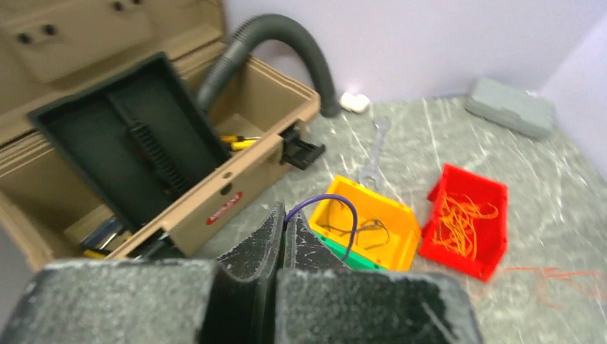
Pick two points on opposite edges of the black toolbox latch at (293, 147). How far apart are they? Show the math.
True span ~ 5.9 cm
Opposite edges: (283, 140), (313, 161)
Span in pixels = sqrt((313 - 283)**2 + (161 - 140)**2) = 37 px
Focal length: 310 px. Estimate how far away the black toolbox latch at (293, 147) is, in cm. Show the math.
Depth = focal length * true span / span in pixels = 310 * 5.9 / 37 = 49.4 cm
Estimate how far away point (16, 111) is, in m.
0.42
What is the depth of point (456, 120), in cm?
78.4
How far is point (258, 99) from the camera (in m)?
0.63
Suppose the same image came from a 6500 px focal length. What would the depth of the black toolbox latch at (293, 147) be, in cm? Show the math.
Depth = focal length * true span / span in pixels = 6500 * 5.9 / 37 = 1036.5 cm
